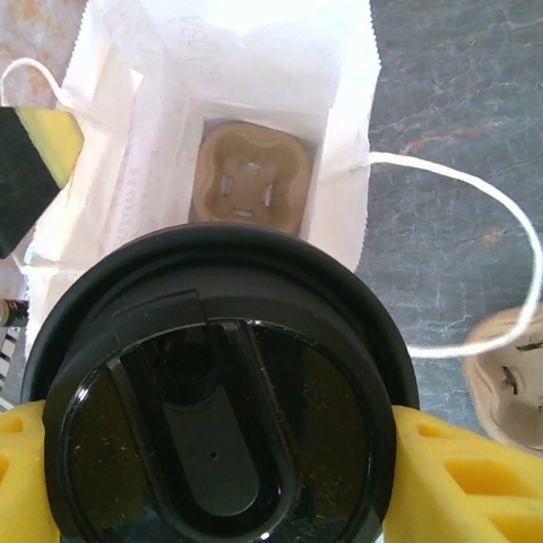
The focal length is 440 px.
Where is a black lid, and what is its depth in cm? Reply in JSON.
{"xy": [217, 412], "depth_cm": 8.5}
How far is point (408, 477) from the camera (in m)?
0.077
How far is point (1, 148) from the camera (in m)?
0.167
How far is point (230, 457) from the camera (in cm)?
8.5
